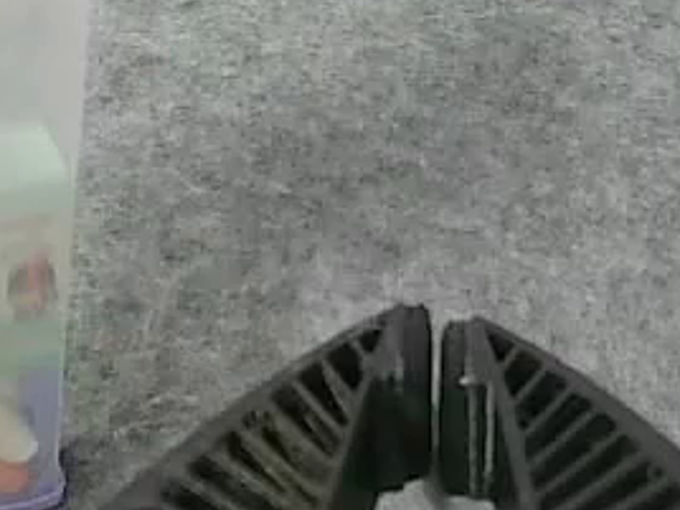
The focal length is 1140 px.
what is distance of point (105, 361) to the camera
0.329 meters.
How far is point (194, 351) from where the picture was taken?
0.329 meters.
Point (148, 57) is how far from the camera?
0.370 meters.
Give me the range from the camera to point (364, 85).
0.363 meters.
